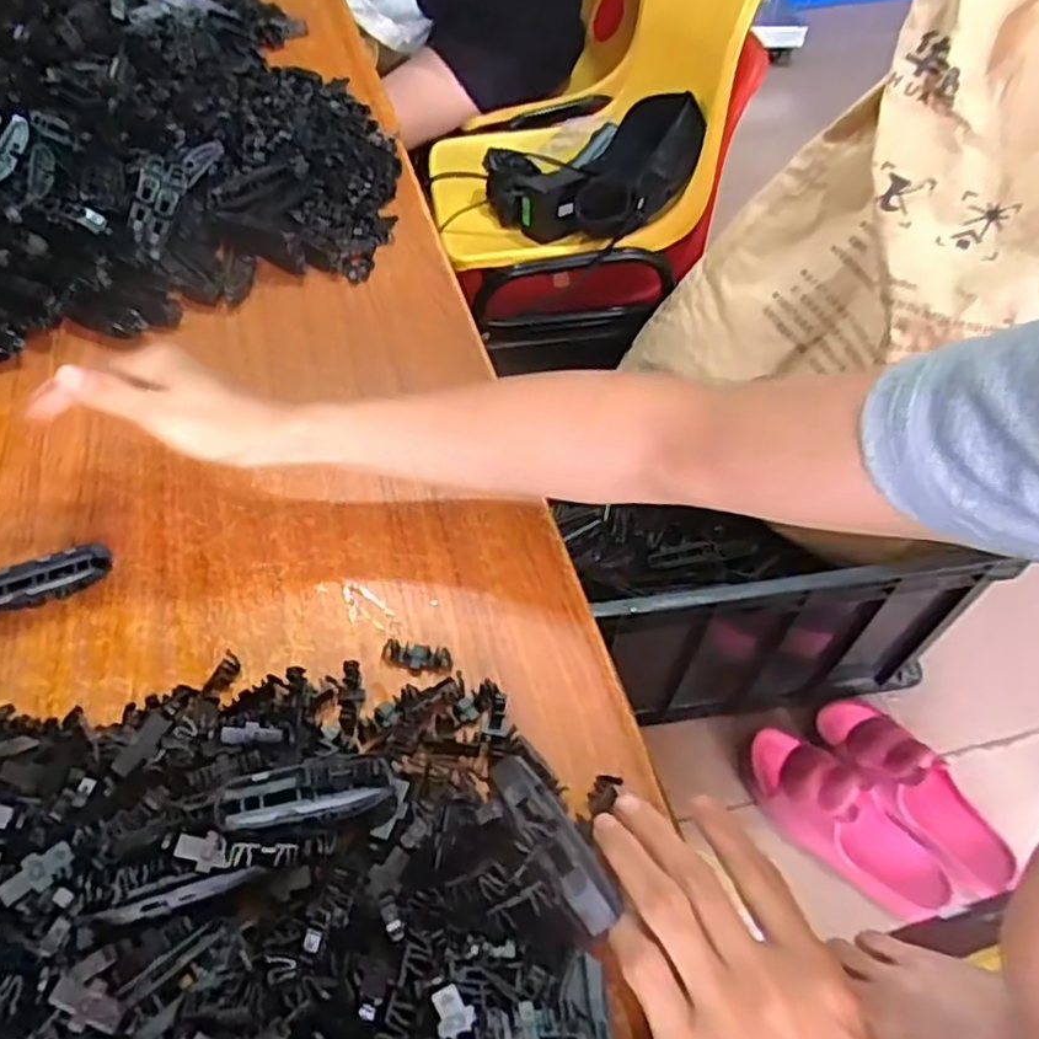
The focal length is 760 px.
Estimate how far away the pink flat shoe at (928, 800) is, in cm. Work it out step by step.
Opposite edges: (839, 701), (1001, 893)
Physical size across the view ≈ 28.3 cm
Apparent size = √((1001 − 839)² + (893 − 701)²) = 251 px
Depth = focal length × physical size ÷ apparent size = 760 × 28.3 ÷ 251 = 85.7 cm
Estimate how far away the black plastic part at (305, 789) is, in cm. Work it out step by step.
Opposite edges: (214, 807), (395, 779)
Physical size across the view ≈ 7.6 cm
Apparent size = √((395 − 214)² + (807 − 779)²) = 183 px
Depth = focal length × physical size ÷ apparent size = 760 × 7.6 ÷ 183 = 31.6 cm
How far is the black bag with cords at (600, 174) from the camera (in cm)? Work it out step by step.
Opposite edges: (486, 199), (706, 126)
Physical size across the view ≈ 30.0 cm
Apparent size = √((706 − 486)² + (199 − 126)²) = 232 px
Depth = focal length × physical size ÷ apparent size = 760 × 30.0 ÷ 232 = 98.3 cm
